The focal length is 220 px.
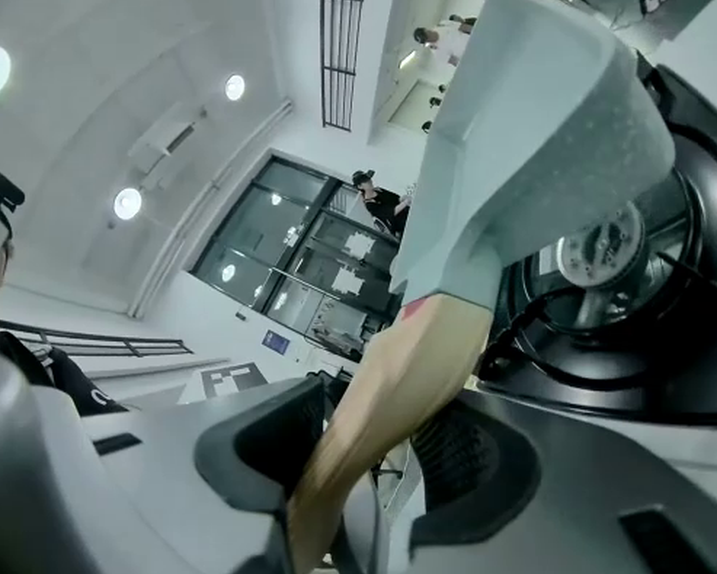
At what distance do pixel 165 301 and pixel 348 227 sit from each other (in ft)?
14.42

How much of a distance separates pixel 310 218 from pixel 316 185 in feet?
3.32

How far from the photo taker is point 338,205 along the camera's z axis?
5.05m

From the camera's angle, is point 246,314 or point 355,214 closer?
point 246,314

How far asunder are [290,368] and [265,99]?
21.255 feet

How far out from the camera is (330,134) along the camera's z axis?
16.256 ft

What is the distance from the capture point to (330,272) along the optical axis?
15.288ft

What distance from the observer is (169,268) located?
12.858 feet

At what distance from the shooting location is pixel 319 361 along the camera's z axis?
3.92m

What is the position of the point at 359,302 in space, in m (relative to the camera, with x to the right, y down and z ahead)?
(0.028, 0.332, 4.534)

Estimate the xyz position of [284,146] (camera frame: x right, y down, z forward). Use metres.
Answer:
(-1.919, -3.551, 4.831)

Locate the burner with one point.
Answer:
[618, 246]

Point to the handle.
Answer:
(394, 393)

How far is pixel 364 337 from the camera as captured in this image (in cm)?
437.2

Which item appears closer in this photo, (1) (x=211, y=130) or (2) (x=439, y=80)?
(1) (x=211, y=130)

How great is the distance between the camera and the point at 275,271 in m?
4.55

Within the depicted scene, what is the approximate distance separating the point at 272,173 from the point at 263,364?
14.993 feet

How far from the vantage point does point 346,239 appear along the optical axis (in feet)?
15.93

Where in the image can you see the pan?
[531, 122]
